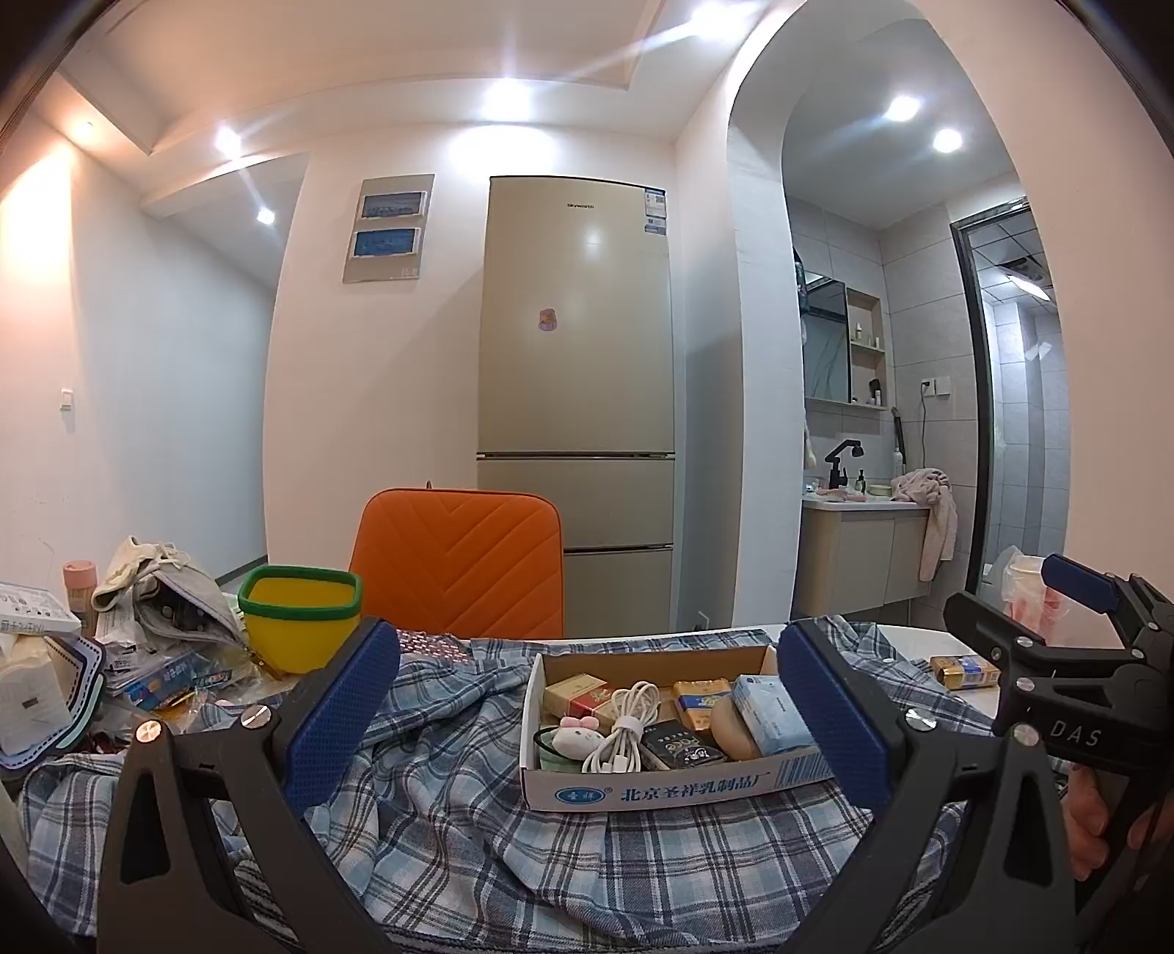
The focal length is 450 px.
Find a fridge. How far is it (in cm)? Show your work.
Pixel: (577, 316)
Endpoints: (479, 405), (673, 409)
Apparent span = √((673 - 479)² + (409 - 405)²) = 194 px
Actual span ≈ 50.9 cm
Distance from the camera = focal length · actual span / apparent span = 450 · 50.9 / 194 = 118.1 cm
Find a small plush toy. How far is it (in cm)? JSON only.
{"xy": [577, 737], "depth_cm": 28.3}
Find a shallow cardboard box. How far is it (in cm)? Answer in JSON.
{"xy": [731, 780], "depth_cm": 24.3}
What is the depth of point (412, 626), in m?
0.638
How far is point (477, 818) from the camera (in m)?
0.215
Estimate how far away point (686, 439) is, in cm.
173.5
